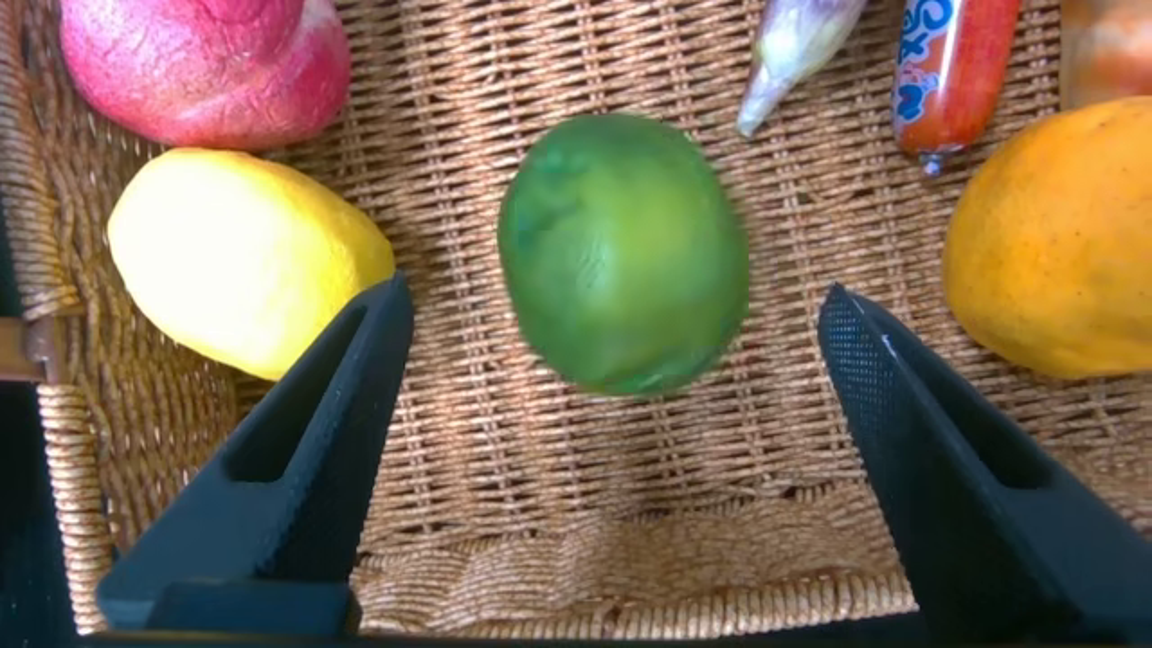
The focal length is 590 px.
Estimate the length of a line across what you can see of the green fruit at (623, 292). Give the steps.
Real size ≈ 7.7 cm
Edge pixels: (623, 116), (623, 393)
Size in pixels = 393 - 116 = 277 px
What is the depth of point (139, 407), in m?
0.166
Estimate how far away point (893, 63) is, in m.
0.191
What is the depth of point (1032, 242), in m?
0.143
